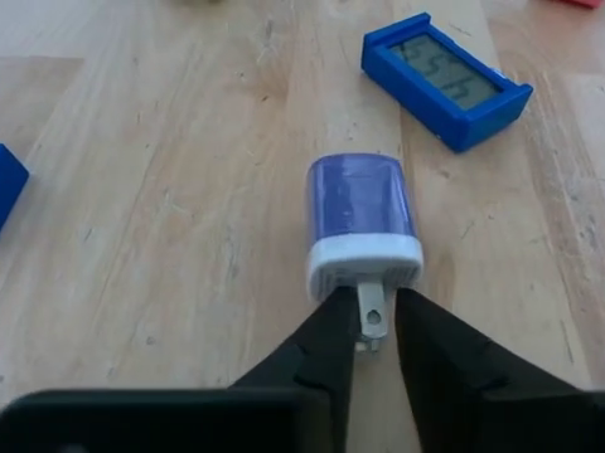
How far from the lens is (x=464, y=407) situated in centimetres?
6.1

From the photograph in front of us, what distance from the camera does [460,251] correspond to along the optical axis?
12.8 centimetres

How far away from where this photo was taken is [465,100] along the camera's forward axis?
0.15 m

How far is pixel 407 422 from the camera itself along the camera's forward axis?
4.01 inches

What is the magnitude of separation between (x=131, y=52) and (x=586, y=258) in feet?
0.66

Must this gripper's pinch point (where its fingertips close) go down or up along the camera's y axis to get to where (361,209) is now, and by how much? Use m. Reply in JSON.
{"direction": "up", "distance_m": 0.025}

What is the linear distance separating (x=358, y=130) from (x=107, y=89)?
10.7cm

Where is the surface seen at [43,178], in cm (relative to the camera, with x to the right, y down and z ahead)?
(-9.2, -1.7, 15.3)

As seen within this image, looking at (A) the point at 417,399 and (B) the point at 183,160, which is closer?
(A) the point at 417,399

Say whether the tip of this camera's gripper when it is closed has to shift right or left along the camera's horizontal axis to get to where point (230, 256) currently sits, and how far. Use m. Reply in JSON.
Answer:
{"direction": "left", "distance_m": 0.041}

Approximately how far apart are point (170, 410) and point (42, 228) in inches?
5.06

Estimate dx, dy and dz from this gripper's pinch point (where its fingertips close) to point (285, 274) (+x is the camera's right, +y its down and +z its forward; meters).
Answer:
(-0.024, -0.005, 0.018)

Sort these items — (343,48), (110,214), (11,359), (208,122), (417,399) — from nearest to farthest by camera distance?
(417,399) → (11,359) → (110,214) → (208,122) → (343,48)

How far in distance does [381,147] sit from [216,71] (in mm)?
83

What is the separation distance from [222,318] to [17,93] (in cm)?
13.9

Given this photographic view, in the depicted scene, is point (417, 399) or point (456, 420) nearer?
point (456, 420)

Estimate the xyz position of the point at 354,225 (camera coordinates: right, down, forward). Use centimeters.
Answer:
(1.3, 0.0, 10.0)

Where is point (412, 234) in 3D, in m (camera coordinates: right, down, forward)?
(0.028, 0.002, 0.101)

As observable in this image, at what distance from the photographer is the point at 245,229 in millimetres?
136

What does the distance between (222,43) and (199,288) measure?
12.4 cm

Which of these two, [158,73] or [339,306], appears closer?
[339,306]

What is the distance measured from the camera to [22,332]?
0.12 m

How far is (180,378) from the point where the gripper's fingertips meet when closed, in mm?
55

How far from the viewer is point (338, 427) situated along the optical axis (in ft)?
0.22

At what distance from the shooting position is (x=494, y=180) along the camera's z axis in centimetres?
14.2

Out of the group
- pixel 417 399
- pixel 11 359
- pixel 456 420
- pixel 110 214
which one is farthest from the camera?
pixel 110 214

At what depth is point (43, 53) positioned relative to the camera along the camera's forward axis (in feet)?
0.64
